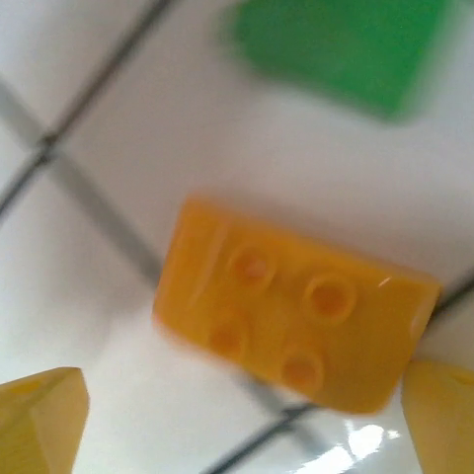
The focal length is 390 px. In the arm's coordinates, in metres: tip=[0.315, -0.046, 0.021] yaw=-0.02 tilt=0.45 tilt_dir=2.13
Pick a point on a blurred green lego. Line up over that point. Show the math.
Blurred green lego: pixel (343, 45)
Spot straight below the gripper: (252, 366)
Offset right in the image ≈ 0.024 m
Offset up in the image ≈ 0.074 m
Image right, in the arm's axes = (cos(yaw), sin(yaw)) = (cos(-0.02), sin(-0.02)) = (1.000, -0.020)
Image up, in the arm's axes = (-sin(yaw), cos(yaw)) = (0.020, 1.000)
Move = offset right * image right + offset up * image up = 0.024 * (1.000, -0.020) + 0.074 * (0.020, 1.000) = (0.025, 0.074) m
New position = tip + move = (0.315, -0.046) + (0.025, 0.074) = (0.340, 0.028) m
Distance to move = sqrt(0.025^2 + 0.074^2) = 0.078 m
Lined up already (within 0.02 m)? 0.078 >= 0.02, so no
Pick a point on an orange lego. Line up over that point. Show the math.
Orange lego: pixel (294, 301)
Spot straight below the gripper: (252, 366)
Offset right in the image ≈ 0.014 m
Offset up in the image ≈ 0.021 m
Image right, in the arm's axes = (cos(yaw), sin(yaw)) = (cos(-0.02), sin(-0.02)) = (1.000, -0.020)
Image up, in the arm's axes = (-sin(yaw), cos(yaw)) = (0.020, 1.000)
Move = offset right * image right + offset up * image up = 0.014 * (1.000, -0.020) + 0.021 * (0.020, 1.000) = (0.014, 0.021) m
New position = tip + move = (0.315, -0.046) + (0.014, 0.021) = (0.329, -0.025) m
Distance to move = sqrt(0.014^2 + 0.021^2) = 0.025 m
Lined up already (within 0.02 m)? 0.025 >= 0.02, so no
